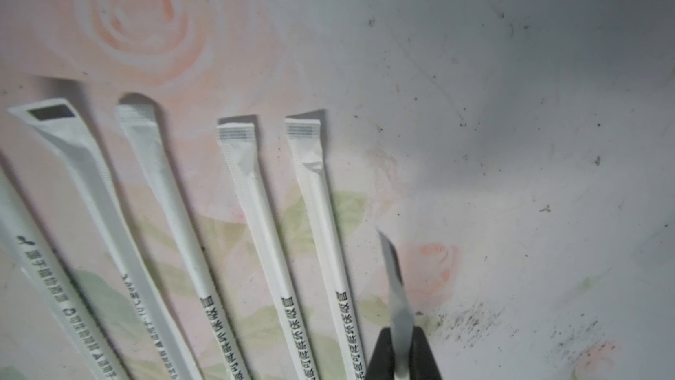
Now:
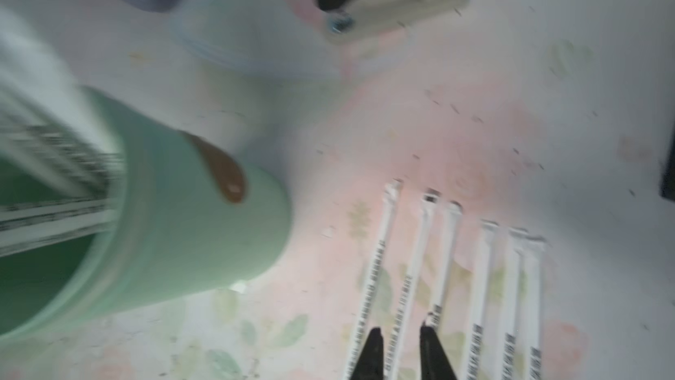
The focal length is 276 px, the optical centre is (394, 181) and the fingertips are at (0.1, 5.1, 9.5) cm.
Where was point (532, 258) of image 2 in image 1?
[347, 163]
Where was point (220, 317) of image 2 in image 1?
out of view
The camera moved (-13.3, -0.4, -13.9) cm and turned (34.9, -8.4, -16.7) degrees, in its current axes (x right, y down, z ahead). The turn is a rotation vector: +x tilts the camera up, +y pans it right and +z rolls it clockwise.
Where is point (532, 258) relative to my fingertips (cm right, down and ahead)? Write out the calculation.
Match in image 1: (347, 163)
Lens distortion: small
Corrected for the turn = (347, 163) rotated by (-34.9, 8.4, 16.7) degrees = (365, 335)
Shift in x = 365 - 532 = -167 px
Pixels from centre = 365 - 394 = -29 px
Depth = (focal length · move right - pixels from centre · move ahead) / shift = (276 · (-13.3) - (-29) · (-13.9)) / (-167) = (-3670.8 - 403.1) / (-167) = -4073.9 / (-167) = 24.4 cm
Right of the camera ≈ 12.2 cm
Down from the camera ≈ 6.3 cm
Offset = (right, down, depth) - fingertips = (12.2, 6.3, 24.4) - (0.1, 5.1, 9.5) = (12.1, 1.2, 14.9) cm
Between the fingers? no
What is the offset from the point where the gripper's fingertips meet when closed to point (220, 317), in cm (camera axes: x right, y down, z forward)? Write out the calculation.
Match in image 1: out of view, so can't triangulate
Depth by eye ≈ 25.1 cm
Right of the camera ≈ -15.9 cm
Down from the camera ≈ 11.5 cm
Offset = (right, down, depth) - fingertips = (-15.9, 11.5, 25.1) - (0.1, 5.1, 9.5) = (-16.0, 6.4, 15.6) cm
Between the fingers? no
